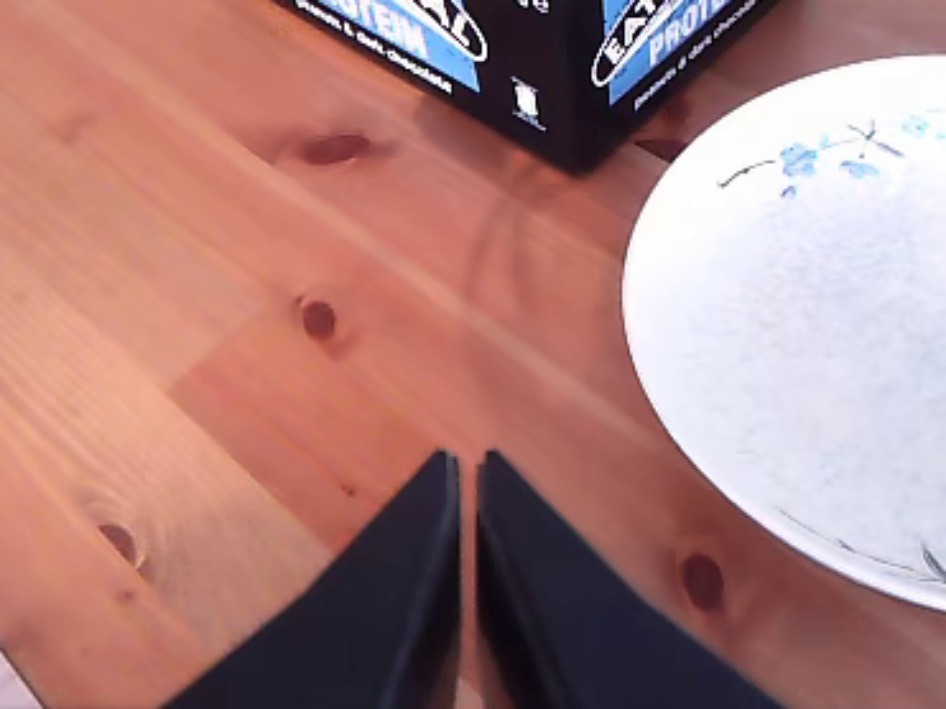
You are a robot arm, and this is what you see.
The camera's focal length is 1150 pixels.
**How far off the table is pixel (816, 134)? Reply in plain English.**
Pixel (816, 134) is 2.4 centimetres above the table.

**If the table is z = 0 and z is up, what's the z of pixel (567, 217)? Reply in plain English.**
Relative to the table, the height of pixel (567, 217) is 0.0 centimetres.

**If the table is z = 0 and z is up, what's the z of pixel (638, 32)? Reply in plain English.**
Pixel (638, 32) is 4.9 centimetres above the table.

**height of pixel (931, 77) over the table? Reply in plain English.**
Pixel (931, 77) is 3.5 centimetres above the table.

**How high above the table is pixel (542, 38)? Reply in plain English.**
Pixel (542, 38) is 6.7 centimetres above the table.

